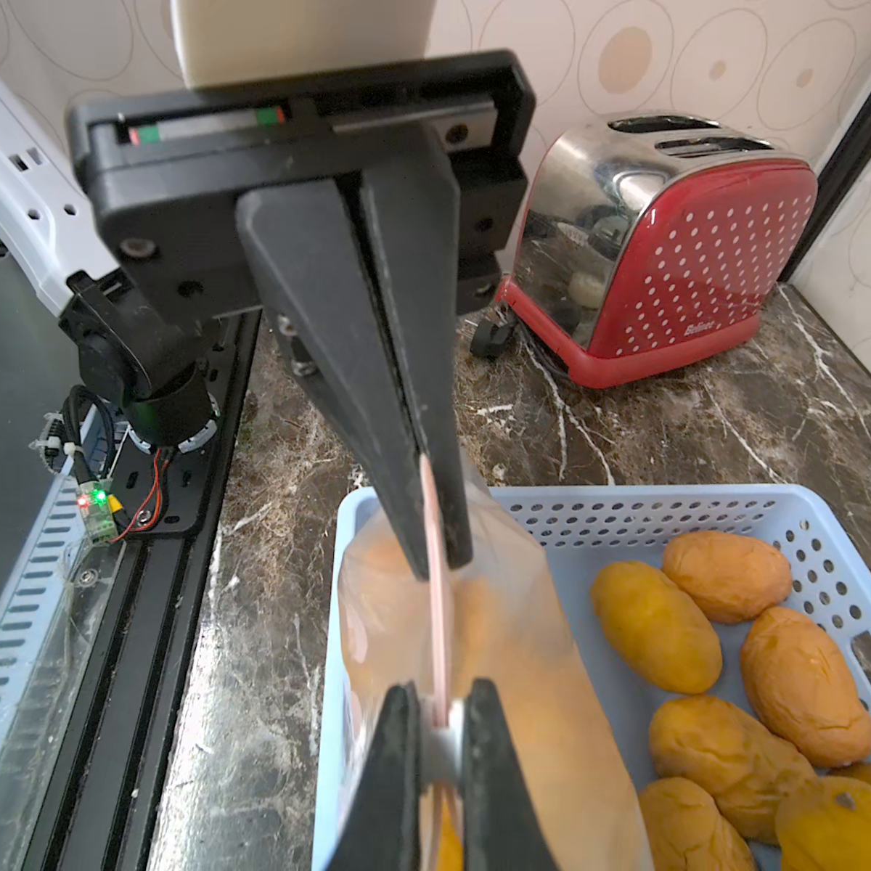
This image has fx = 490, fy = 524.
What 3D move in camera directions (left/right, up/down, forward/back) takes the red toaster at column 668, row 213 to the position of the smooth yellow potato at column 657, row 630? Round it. 5 centimetres to the left, 28 centimetres down and 8 centimetres back
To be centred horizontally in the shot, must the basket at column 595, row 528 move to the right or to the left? left
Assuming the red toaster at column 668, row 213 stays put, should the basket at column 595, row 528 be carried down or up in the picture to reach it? up
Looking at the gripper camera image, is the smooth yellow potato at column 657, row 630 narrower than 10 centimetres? yes
